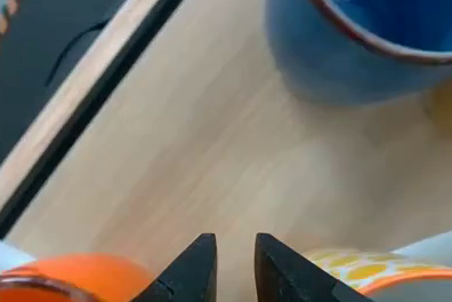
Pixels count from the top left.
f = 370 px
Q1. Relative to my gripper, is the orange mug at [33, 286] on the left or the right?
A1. Left for the orange mug at [33, 286].

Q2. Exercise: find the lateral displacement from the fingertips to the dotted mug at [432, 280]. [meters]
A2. I'd say 0.050 m right.

